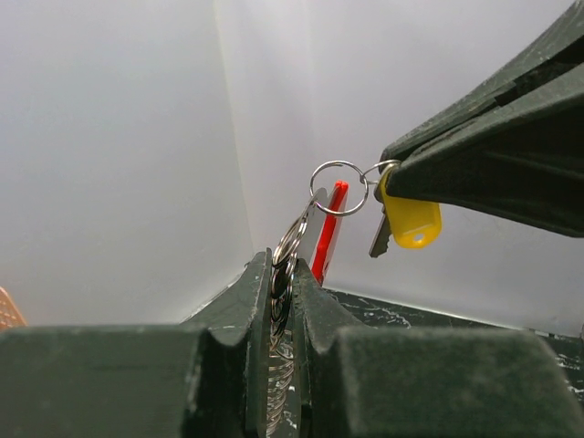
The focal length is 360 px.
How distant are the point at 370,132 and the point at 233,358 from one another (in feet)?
2.267

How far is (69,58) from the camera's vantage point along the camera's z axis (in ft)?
1.888

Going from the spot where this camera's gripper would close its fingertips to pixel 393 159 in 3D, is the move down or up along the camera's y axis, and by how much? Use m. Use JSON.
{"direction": "up", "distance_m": 0.044}

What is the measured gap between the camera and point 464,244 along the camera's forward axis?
67.9 cm

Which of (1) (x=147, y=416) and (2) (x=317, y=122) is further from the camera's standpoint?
(2) (x=317, y=122)

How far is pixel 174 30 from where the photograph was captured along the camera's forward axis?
2.359 ft

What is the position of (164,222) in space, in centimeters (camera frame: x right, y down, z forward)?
(-25.9, 0.2, 76.7)

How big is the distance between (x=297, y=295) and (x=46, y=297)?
24.78 inches

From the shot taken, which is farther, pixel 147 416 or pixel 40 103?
pixel 40 103

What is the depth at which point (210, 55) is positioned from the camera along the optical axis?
0.805 m

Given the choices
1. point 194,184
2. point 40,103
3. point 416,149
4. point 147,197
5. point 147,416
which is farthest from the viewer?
point 194,184

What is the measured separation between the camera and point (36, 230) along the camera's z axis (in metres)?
0.564

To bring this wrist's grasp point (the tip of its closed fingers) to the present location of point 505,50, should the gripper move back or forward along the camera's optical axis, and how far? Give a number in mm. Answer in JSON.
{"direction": "forward", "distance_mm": 378}

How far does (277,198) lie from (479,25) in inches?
20.65

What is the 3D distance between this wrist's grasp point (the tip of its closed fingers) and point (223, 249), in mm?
791

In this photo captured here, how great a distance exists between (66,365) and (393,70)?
0.682 meters

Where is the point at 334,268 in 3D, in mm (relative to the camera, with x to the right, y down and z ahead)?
(119, 115, 872)

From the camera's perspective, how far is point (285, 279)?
124 millimetres

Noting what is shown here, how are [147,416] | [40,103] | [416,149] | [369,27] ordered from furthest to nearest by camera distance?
[369,27] → [40,103] → [416,149] → [147,416]

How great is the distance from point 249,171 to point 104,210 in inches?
14.20

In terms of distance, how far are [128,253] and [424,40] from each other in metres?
0.655

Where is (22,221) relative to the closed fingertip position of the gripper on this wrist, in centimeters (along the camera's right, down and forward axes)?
(-40.5, -1.9, 39.8)

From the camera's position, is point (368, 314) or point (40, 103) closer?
point (40, 103)

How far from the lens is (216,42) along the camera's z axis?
0.811 metres

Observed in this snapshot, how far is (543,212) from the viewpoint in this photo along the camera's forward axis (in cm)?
13.5

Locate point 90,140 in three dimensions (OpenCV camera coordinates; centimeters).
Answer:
(-34.1, -14.1, 62.2)

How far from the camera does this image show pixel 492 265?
668 millimetres
